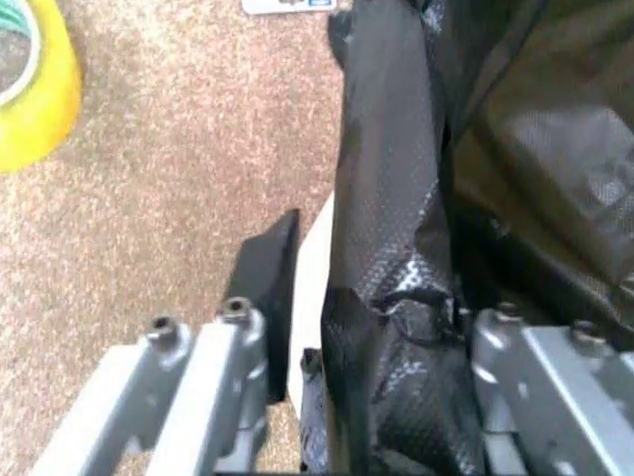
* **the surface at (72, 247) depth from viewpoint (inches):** 11.1
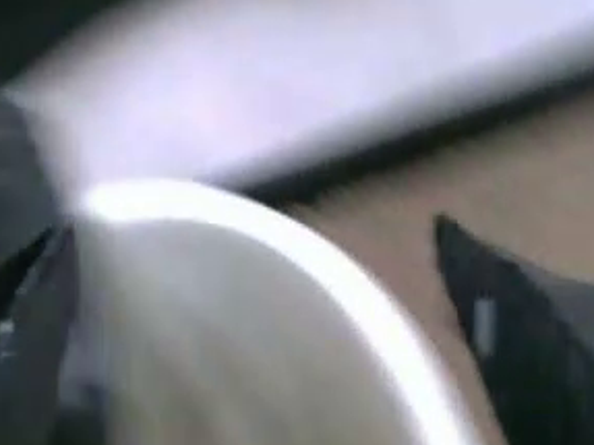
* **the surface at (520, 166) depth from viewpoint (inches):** 22.6
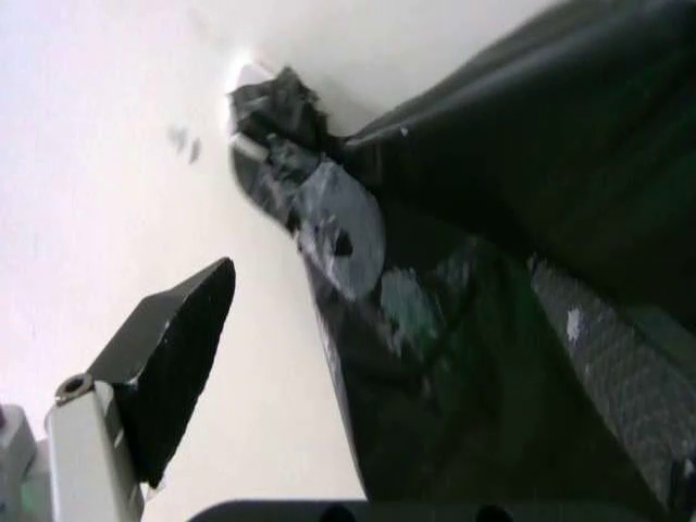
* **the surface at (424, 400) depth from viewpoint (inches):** 9.6
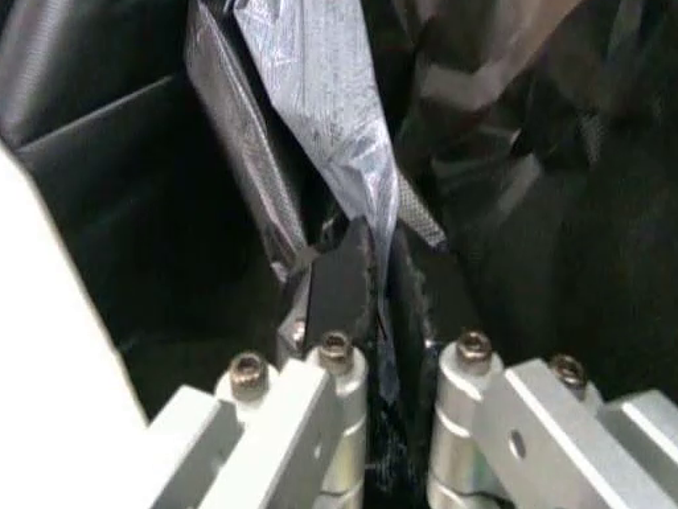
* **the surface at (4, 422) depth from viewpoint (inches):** 6.7
